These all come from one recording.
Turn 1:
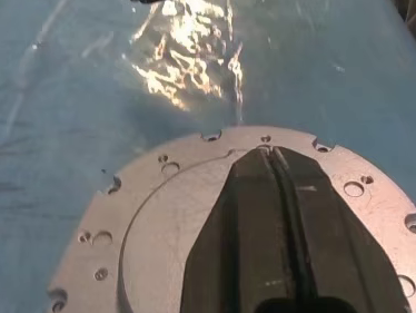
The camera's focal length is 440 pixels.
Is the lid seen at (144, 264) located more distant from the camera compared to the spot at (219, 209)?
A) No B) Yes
B)
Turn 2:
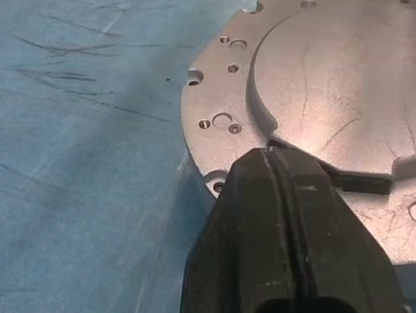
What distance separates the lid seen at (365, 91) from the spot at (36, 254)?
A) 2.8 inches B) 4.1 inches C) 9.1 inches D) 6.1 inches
B)
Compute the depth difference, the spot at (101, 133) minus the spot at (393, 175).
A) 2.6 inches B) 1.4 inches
A)
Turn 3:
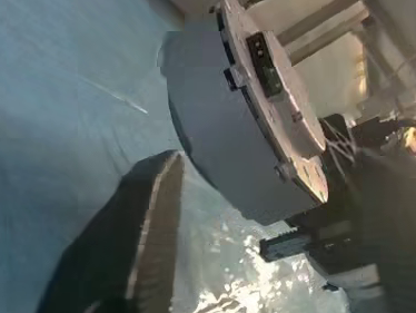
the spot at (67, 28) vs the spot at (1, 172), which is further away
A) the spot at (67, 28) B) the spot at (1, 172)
A)
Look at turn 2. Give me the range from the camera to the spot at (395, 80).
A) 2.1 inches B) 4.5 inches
B)
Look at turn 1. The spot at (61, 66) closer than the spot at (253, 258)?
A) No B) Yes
A)
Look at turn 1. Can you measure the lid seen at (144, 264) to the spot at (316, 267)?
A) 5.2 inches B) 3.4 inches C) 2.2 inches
C)
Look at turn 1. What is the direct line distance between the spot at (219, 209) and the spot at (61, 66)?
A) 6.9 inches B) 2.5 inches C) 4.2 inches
A)
